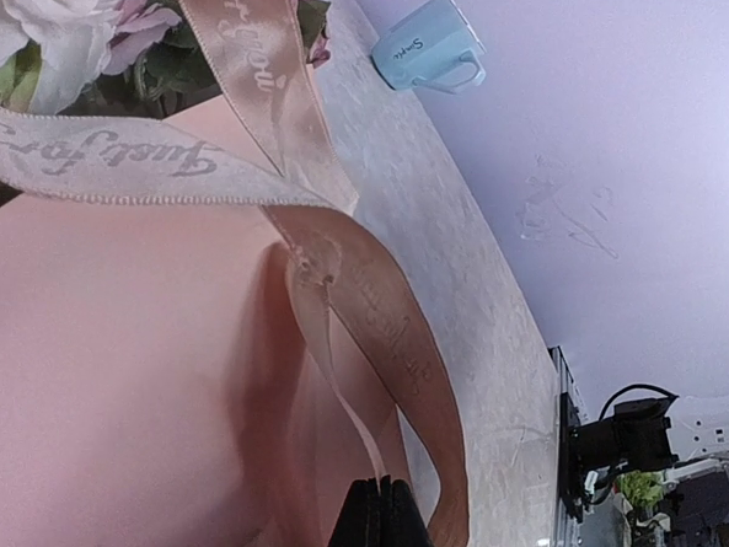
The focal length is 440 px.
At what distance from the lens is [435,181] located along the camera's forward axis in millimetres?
446

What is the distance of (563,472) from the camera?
0.422m

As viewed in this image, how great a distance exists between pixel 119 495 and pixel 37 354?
4.4 cm

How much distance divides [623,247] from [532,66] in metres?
0.300

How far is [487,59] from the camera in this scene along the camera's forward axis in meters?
0.561

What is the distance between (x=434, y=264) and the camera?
0.343 metres

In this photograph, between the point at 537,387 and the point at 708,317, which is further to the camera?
the point at 708,317

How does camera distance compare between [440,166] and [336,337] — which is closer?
[336,337]

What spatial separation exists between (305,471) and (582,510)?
17.27 inches

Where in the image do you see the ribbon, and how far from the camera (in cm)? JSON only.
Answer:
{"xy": [384, 312], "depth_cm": 15.8}

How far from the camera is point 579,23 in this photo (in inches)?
19.35

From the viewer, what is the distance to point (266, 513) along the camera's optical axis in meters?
0.129

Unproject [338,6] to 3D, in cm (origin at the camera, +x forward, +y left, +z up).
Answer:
(44.1, 3.1, 31.1)

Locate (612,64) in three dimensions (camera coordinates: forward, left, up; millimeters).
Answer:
(494, -347, 297)

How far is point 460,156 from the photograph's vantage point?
627mm

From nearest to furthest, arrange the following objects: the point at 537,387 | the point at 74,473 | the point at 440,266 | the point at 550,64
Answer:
the point at 74,473, the point at 440,266, the point at 537,387, the point at 550,64

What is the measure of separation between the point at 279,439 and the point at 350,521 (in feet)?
0.260

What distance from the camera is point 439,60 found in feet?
1.347
